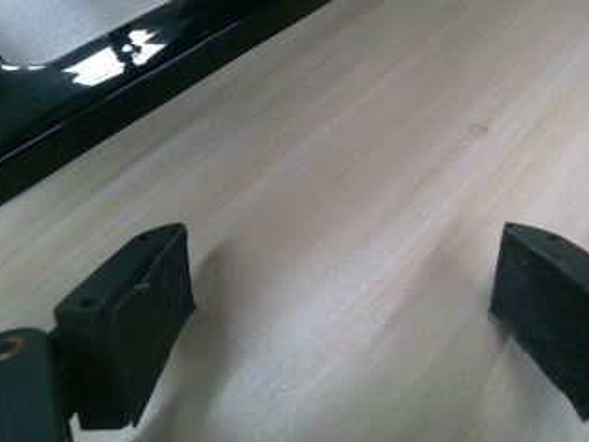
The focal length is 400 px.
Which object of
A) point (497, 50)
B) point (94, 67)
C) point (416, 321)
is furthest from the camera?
point (497, 50)

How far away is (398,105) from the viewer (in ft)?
0.448

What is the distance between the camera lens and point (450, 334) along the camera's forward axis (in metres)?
0.100

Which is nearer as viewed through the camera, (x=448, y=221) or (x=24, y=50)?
(x=448, y=221)

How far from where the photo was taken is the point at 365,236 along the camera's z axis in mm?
113

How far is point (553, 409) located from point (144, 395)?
90 mm

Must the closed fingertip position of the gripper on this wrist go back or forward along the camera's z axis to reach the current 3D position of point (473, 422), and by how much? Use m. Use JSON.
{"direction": "back", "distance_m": 0.023}

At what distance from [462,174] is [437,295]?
0.041 m

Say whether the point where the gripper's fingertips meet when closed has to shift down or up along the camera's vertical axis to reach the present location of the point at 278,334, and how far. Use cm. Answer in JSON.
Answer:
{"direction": "down", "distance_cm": 2.1}

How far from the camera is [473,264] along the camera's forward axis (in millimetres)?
109

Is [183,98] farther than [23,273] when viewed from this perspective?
Yes

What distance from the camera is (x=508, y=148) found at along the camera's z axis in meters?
0.127

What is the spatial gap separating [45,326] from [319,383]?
70mm

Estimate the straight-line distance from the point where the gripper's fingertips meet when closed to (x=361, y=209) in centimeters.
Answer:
1.4

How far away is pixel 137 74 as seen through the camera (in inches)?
5.04

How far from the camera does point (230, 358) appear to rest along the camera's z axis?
0.098 m

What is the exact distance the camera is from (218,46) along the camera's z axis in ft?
0.459

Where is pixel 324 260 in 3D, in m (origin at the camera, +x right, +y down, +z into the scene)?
(0.008, 0.011, 0.110)

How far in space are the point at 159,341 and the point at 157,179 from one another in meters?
0.061

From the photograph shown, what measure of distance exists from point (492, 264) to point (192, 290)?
0.082 metres

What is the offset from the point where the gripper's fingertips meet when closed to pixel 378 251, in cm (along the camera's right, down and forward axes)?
(1.1, 0.1, -0.2)

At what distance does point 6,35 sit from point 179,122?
8.1 centimetres

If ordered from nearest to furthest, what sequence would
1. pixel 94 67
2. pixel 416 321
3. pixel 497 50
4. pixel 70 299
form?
pixel 70 299 < pixel 416 321 < pixel 94 67 < pixel 497 50

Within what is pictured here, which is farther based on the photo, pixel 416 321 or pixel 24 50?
pixel 24 50

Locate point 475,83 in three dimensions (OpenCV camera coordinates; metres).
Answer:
(0.065, -0.049, 0.141)

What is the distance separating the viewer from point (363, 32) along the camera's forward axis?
155 mm

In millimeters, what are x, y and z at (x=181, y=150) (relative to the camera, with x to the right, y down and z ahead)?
(-36, -23, 128)
